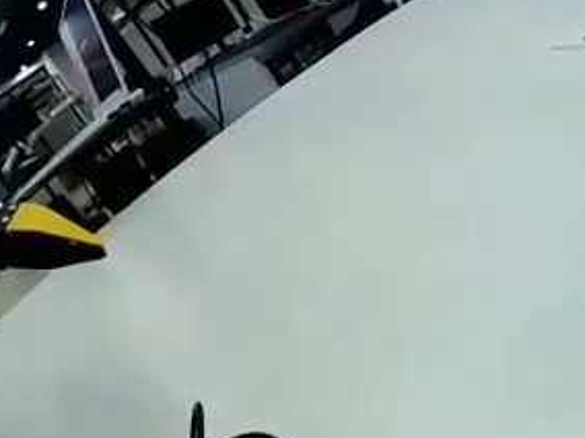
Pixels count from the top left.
Looking at point (19, 134) and point (89, 138), what sits nearer the lens is point (89, 138).
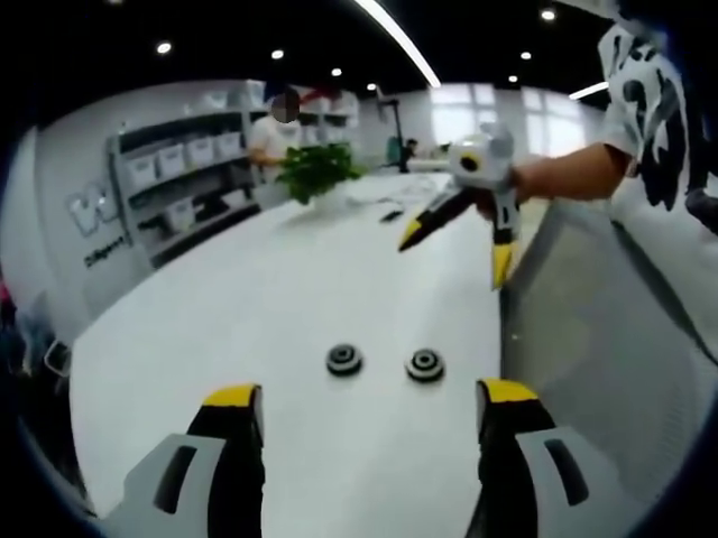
Looking at point (377, 231) and point (205, 192), what sits nearer the lens is point (377, 231).
